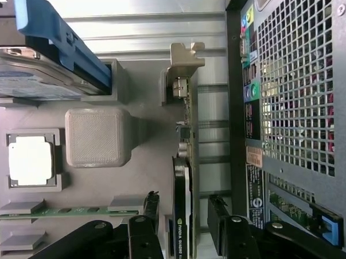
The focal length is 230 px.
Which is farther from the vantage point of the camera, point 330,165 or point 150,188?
point 150,188

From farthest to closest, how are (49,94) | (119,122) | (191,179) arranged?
(49,94) > (191,179) > (119,122)

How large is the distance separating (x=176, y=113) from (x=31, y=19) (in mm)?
173

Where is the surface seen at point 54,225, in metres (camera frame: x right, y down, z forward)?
(-0.130, 0.105, 0.243)

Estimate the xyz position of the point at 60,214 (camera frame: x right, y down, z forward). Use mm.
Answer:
(-110, 84, 220)

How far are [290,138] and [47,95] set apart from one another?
0.677ft

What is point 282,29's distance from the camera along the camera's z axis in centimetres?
15.6

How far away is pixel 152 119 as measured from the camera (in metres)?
0.246

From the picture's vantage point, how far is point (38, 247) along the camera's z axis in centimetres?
23.0

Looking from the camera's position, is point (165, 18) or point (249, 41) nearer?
point (249, 41)

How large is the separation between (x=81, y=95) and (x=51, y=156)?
0.072m

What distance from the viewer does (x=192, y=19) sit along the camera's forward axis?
251mm

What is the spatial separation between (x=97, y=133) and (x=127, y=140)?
1.4 centimetres

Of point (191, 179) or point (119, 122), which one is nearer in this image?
point (119, 122)

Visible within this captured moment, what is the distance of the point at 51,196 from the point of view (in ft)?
0.796

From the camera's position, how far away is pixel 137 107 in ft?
0.806

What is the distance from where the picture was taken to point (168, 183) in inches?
9.76

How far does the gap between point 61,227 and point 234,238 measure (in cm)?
22.3

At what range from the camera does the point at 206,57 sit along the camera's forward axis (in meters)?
0.252

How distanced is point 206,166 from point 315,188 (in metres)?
0.136

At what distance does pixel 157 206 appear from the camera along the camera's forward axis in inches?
5.03

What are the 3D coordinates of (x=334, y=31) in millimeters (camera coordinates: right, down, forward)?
(77, -47, 107)

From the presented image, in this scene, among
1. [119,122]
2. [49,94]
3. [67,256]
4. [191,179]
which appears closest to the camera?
[67,256]
